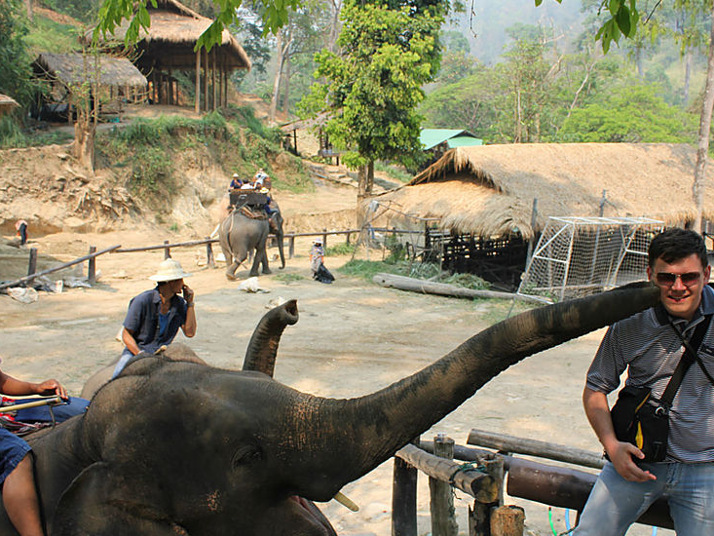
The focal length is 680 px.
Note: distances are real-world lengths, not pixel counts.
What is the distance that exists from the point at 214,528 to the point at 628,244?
15.5m

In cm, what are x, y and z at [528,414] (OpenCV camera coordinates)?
(206, 176, 810)

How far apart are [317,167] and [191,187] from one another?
10.4 metres

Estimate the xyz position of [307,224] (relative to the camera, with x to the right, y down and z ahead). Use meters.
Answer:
(-2.00, -1.75, 27.36)

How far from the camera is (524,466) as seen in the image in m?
3.38

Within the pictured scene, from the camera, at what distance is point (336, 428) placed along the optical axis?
78.6 inches

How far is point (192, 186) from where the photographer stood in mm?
27686

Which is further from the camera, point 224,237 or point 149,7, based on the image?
point 149,7

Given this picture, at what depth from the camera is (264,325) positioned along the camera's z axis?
2494mm

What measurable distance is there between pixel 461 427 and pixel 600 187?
13.9 m

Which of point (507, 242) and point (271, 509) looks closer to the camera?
point (271, 509)

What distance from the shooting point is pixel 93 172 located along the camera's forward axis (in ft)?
80.0

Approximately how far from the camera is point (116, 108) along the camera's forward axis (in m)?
28.4

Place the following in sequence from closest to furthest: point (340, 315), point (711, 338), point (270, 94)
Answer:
point (711, 338)
point (340, 315)
point (270, 94)

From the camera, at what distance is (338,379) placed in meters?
9.50

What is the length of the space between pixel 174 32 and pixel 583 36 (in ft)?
199

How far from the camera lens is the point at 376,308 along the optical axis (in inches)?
564

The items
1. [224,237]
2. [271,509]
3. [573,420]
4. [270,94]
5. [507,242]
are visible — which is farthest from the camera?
[270,94]

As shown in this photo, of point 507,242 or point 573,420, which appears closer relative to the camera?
point 573,420

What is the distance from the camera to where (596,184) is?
19.5 m

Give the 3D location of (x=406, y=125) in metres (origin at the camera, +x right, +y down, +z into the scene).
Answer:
(1.63, -4.68, 22.18)

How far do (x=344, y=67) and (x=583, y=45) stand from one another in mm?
56857

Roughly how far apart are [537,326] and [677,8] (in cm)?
1921
